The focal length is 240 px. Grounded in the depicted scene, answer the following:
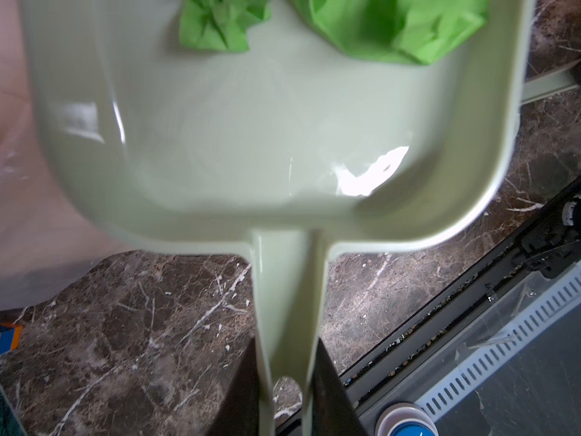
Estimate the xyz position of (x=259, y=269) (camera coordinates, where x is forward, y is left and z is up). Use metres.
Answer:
(0.069, 0.009, -0.013)

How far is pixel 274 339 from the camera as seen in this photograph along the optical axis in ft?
0.25

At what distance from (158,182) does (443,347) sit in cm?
44.9

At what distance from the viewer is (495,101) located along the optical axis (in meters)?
0.06

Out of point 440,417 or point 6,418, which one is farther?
point 6,418

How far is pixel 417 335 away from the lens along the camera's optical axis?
382 mm

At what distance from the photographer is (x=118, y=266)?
39.0cm

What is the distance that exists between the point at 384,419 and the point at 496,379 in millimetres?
177

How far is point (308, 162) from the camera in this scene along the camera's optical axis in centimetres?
7.8

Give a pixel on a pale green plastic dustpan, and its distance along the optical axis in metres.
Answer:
(245, 132), 0.075 metres

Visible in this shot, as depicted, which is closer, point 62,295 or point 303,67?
point 303,67

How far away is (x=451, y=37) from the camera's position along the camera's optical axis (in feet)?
0.21

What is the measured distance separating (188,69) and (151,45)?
0.46 inches

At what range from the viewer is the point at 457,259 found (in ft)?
1.27

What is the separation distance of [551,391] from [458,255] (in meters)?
0.22

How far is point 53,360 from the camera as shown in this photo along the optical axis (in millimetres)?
382

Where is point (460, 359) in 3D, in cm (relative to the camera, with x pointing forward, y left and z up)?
(37.6, -25.4, -19.7)

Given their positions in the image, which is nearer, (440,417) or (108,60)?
(108,60)
